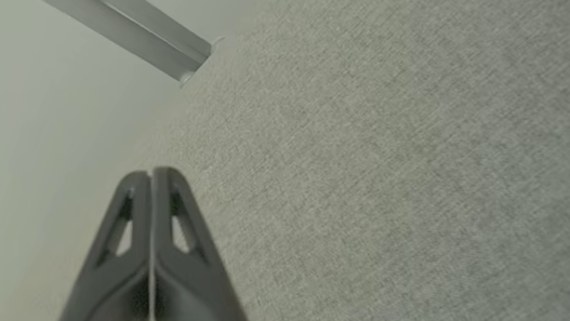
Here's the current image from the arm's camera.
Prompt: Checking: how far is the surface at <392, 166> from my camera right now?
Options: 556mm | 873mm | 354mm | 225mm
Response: 225mm

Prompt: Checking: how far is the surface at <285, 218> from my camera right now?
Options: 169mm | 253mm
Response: 253mm

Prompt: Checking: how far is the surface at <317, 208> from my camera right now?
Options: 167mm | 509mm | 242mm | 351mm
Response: 242mm

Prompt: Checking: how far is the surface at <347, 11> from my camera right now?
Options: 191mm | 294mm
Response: 294mm

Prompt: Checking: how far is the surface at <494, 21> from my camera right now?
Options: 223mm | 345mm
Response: 223mm

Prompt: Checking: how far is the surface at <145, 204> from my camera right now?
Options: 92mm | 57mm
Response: 92mm

